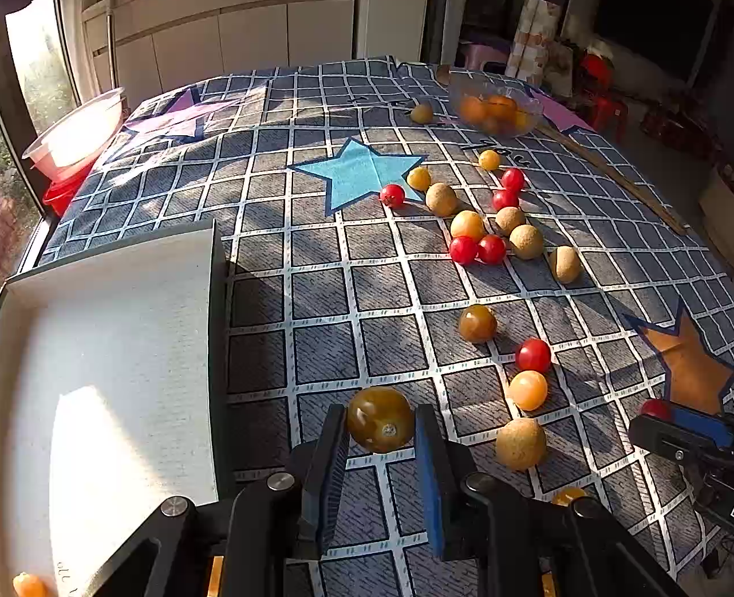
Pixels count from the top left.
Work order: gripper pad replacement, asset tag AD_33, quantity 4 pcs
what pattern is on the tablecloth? White grid lines with large stars
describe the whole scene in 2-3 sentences A table by a window is covered with a dark cloth, and red, yellow and brownish small tomatoes are spread over it along with some rough tan round items. A shallow white-lined box sits on the left, and a clear bowl with orange items is at the far end. A gripper's black jaws are in the foreground around a brownish tomato, and another dark mechanical part shows at the right edge.
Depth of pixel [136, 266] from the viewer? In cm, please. approx. 21.2 centimeters
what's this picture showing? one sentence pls A black gripper reaches over a table scattered with small tomatoes and round brown items, next to a shallow open box.
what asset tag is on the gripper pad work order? The asset tag is AD_33.
